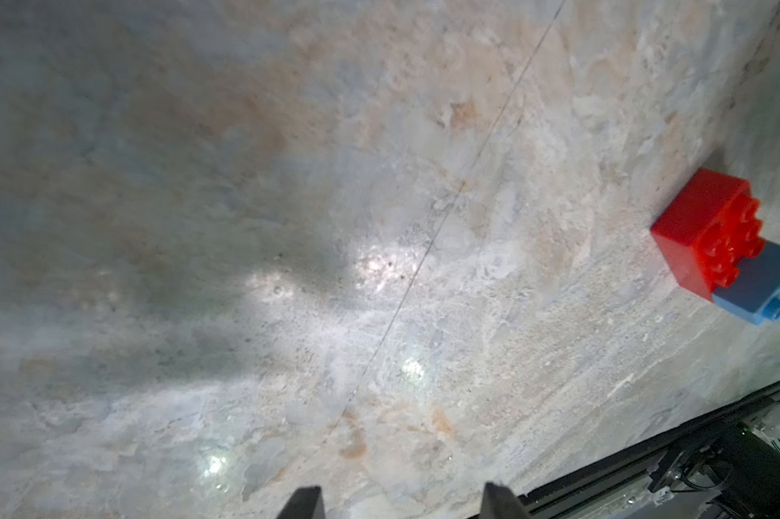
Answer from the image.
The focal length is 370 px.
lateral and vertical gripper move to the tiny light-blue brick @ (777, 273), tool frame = right: 6.7 in, up: 0.9 in
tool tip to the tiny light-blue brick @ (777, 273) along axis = 3.5 in
